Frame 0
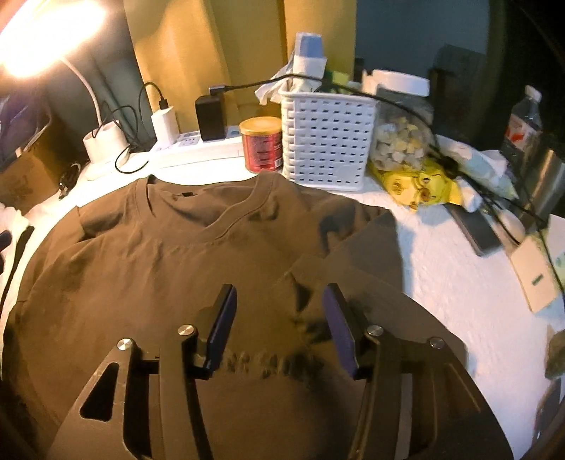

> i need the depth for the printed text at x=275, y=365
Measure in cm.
12.6 cm
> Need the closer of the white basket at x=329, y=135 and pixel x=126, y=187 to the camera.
The white basket at x=329, y=135
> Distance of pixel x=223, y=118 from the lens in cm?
27.5 cm
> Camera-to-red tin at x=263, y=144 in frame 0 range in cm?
24.5 cm
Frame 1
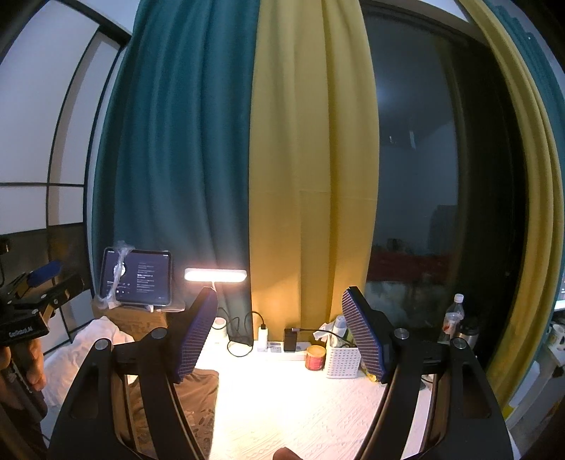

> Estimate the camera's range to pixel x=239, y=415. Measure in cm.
35.4 cm
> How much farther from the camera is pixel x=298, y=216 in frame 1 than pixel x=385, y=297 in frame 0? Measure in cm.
36.8 cm
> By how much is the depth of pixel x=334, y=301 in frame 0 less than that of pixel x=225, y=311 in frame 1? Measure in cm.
55.3 cm
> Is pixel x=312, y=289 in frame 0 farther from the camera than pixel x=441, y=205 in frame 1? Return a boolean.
False
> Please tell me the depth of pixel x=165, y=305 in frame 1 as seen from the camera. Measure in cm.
55.2 cm
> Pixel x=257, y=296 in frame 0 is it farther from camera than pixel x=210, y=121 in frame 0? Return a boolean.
False
